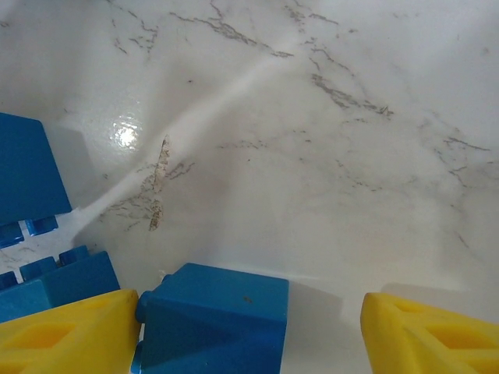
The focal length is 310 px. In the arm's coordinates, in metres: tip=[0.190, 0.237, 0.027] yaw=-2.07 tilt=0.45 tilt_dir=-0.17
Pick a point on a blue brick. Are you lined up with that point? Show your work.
Blue brick: at (214, 312)
Where the gripper would land: (251, 307)
Error right in the picture ≈ -0.009 m
Error up in the picture ≈ 0.003 m
Picture right, in the arm's axes = (cos(yaw), sin(yaw)) = (cos(-2.07), sin(-2.07)) = (-0.479, -0.878)
Picture up, in the arm's axes = (-sin(yaw), cos(yaw)) = (0.878, -0.479)
Move = error right × picture right + error up × picture up = -0.009 × (-0.479, -0.878) + 0.003 × (0.878, -0.479) = (0.007, 0.006) m
Goal = tip + move = (0.190, 0.237) + (0.007, 0.006) = (0.197, 0.243) m
Distance to move = √(0.007² + 0.006²) = 0.009 m
Lined up (within 0.02 m)? 0.009 < 0.02, so yes
